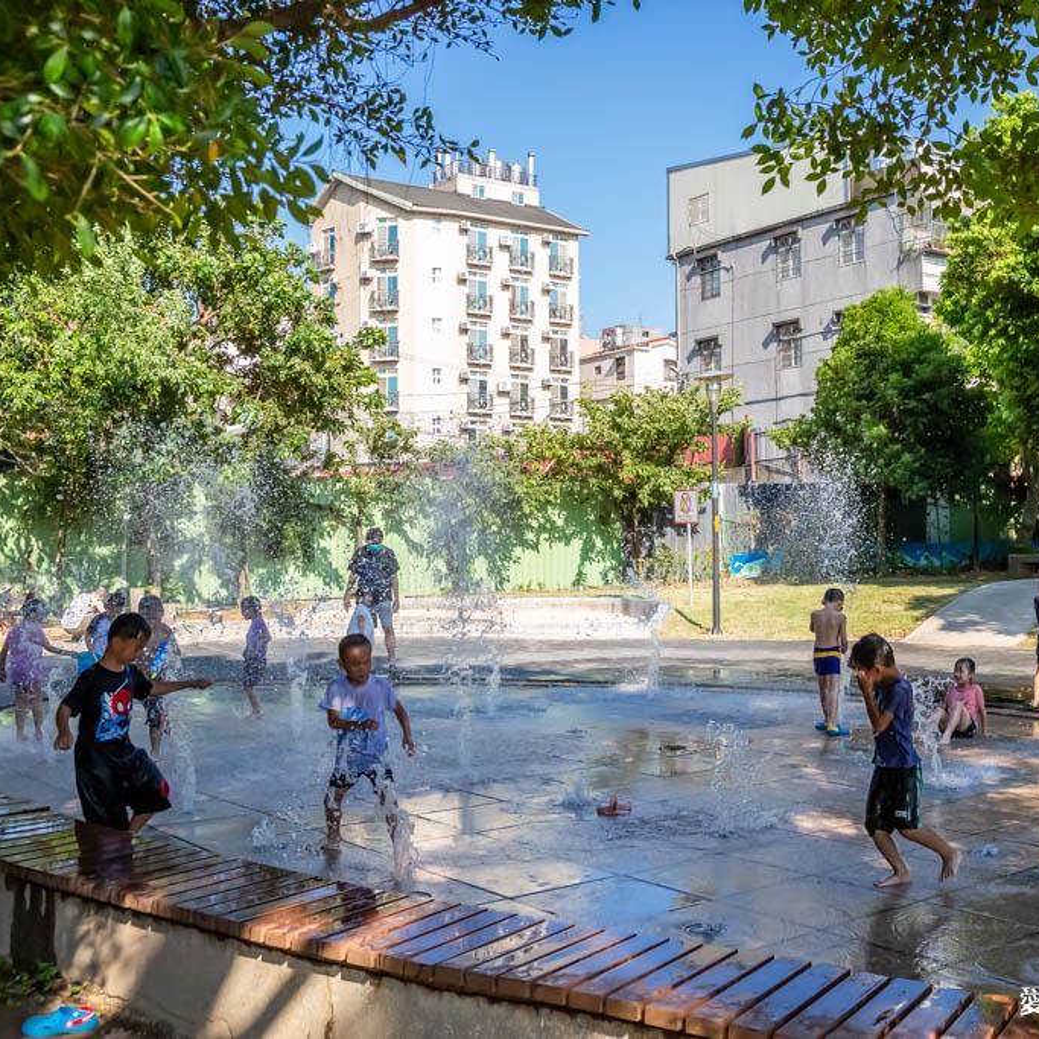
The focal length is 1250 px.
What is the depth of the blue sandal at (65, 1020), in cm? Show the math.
Opposite edges: (21, 1028), (99, 1016)
Actual span ≈ 28.8 cm
Apparent span = √((99 - 21)² + (1028 - 1016)²) = 79 px
Depth = focal length · actual span / apparent span = 1250 · 28.8 / 79 = 455.7 cm
